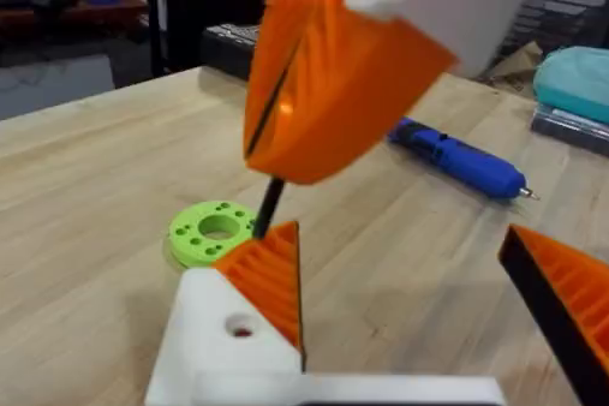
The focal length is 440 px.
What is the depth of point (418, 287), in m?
0.406
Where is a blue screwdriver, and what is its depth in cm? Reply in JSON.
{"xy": [488, 173], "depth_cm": 52.6}
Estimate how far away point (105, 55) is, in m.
1.465
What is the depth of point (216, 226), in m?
0.426
